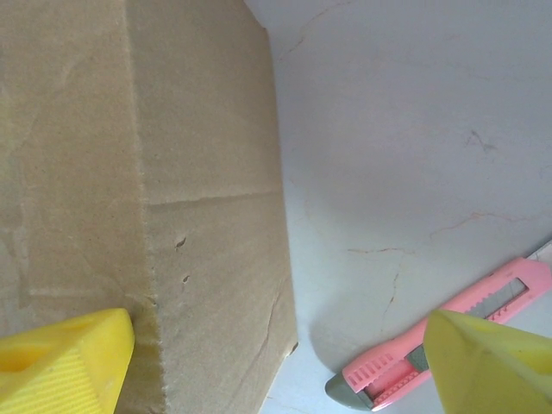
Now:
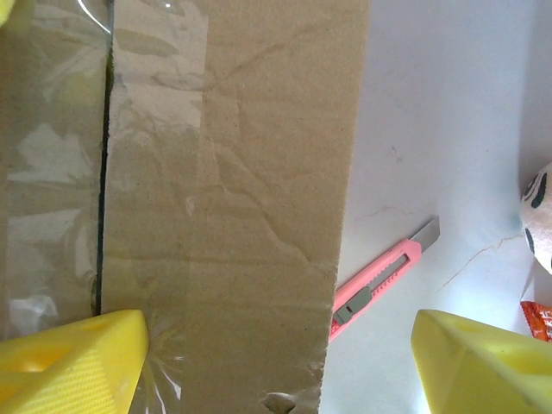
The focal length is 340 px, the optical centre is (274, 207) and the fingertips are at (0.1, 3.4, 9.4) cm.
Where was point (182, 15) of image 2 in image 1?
out of view
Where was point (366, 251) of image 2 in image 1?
[455, 276]
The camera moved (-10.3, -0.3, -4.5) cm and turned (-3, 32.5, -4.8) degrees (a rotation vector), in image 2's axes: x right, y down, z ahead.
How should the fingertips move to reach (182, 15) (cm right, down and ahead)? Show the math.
Same point in image 1: out of view, so can't triangulate
Depth ≈ 8.4 cm
Right of the camera = (x − centre x) × depth / focal length = (182 − 274) × 8.4 / 340 = -2.3 cm
Down from the camera = (y − centre y) × depth / focal length = (15 − 207) × 8.4 / 340 = -4.7 cm
Offset = (right, down, depth) − fingertips = (-2.3, -4.7, 8.4) − (0.1, 3.4, 9.4) = (-2.4, -8.1, -1.0) cm
Is that point where the fingertips would close? no
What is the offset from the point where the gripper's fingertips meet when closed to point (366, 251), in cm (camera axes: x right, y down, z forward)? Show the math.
Same point in image 1: (455, 276)
Lens distortion: small
Without the rotation = (455, 276) rotated by (3, -32.5, 4.8) degrees = (242, 256)
Disparity in x = 242 − 366 = -124 px
Pixels from centre = 242 − 274 = -32 px
Depth = (focal length × move right − pixels from centre × move ahead) / disparity = (340 × (-10.3) − (-32) × (-4.5)) / (-124) = (-3502 − 144) / (-124) = -3646 / (-124) = 29.4 cm
Right of the camera = (x − centre x) × depth / focal length = (366 − 274) × 29.4 / 340 = 8.0 cm
Down from the camera = (y − centre y) × depth / focal length = (251 − 207) × 29.4 / 340 = 3.8 cm
Offset = (right, down, depth) − fingertips = (8.0, 3.8, 29.4) − (0.1, 3.4, 9.4) = (7.9, 0.4, 20.0) cm
Is that point where the fingertips would close? no
